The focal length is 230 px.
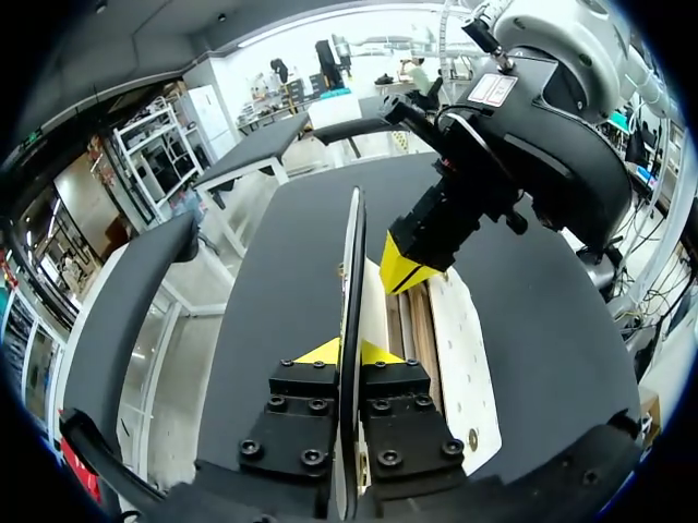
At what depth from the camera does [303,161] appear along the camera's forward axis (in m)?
3.19

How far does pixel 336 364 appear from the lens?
88 mm

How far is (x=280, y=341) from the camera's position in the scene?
1.094 ft

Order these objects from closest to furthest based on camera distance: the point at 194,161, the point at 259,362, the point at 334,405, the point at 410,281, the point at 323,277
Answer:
the point at 334,405 → the point at 410,281 → the point at 259,362 → the point at 323,277 → the point at 194,161

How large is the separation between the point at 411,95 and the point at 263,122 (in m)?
3.13

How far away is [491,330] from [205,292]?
6.469 feet

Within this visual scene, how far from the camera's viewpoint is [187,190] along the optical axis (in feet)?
8.83

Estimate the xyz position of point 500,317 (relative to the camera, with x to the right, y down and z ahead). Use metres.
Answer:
(0.214, 0.082, 0.269)

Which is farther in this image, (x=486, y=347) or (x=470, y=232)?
(x=486, y=347)

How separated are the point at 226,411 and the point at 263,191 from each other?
2879mm

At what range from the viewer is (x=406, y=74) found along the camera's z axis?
133.33 inches

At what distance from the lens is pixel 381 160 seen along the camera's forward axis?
27.71 inches

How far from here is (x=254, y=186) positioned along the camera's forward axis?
2956 millimetres

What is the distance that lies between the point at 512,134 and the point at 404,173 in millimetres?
574

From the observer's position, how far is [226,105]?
360.5 cm

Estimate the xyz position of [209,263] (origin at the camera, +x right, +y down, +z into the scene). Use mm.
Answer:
(-705, 19, 1026)

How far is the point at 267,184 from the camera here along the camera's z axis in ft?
9.43

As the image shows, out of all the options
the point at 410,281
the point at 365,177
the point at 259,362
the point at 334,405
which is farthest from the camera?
the point at 365,177

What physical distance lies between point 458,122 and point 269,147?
1450mm

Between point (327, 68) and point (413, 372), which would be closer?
point (413, 372)

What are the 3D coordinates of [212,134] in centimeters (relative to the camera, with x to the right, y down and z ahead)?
(-259.4, -237.5, 335.6)

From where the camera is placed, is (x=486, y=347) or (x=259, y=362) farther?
(x=259, y=362)

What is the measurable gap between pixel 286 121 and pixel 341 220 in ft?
6.90
